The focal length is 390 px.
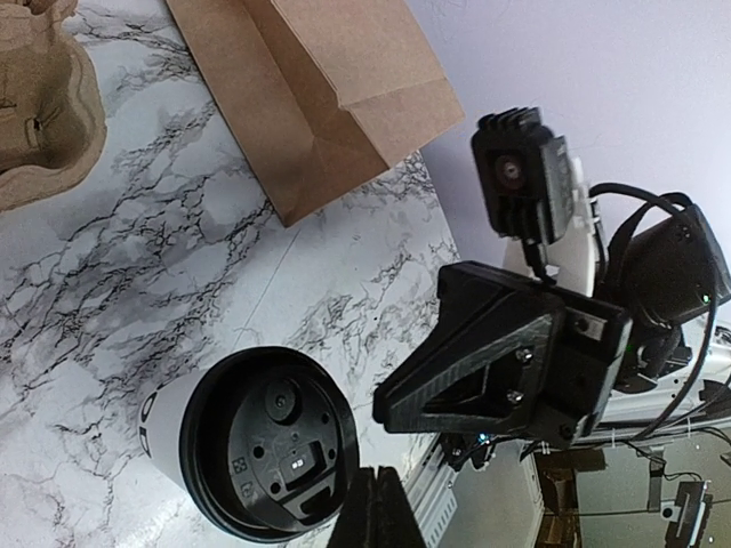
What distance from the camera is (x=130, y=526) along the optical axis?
169 millimetres

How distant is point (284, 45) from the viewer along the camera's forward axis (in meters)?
0.250

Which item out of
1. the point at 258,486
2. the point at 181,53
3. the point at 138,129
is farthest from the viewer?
the point at 181,53

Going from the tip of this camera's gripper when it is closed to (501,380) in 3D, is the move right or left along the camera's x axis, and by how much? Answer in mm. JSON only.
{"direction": "right", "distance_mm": 55}

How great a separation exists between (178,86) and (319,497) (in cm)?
31.0

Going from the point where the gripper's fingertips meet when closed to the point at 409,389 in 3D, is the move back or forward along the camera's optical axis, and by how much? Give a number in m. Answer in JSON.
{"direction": "forward", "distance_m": 0.038}

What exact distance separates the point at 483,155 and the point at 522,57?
20.82 inches

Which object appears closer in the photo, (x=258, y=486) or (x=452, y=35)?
(x=258, y=486)

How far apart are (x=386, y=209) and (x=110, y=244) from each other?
1.100 ft

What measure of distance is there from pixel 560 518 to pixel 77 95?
3865 mm

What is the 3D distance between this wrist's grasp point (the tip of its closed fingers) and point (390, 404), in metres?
0.037

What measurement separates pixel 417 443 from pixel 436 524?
0.407 feet

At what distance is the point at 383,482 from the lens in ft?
0.270

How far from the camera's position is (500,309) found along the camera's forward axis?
153 mm

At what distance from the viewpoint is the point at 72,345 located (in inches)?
6.84

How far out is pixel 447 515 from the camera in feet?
1.461

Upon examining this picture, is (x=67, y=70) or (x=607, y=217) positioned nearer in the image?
(x=67, y=70)

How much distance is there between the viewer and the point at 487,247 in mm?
669

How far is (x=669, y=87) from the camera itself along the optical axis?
1.386 feet

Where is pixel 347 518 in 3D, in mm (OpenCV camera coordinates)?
(-5, 48, 68)

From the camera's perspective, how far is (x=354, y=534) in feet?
0.206

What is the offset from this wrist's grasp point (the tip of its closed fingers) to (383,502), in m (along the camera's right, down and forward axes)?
(0.001, -0.006, -0.019)

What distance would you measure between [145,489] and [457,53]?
27.85 inches

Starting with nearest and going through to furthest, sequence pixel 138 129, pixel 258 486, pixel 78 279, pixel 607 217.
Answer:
pixel 258 486, pixel 78 279, pixel 138 129, pixel 607 217

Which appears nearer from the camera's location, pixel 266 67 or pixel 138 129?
pixel 138 129

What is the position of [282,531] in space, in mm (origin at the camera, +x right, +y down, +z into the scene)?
(-38, 105, 137)

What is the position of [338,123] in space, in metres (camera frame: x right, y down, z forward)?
(-0.025, -0.114, 0.264)
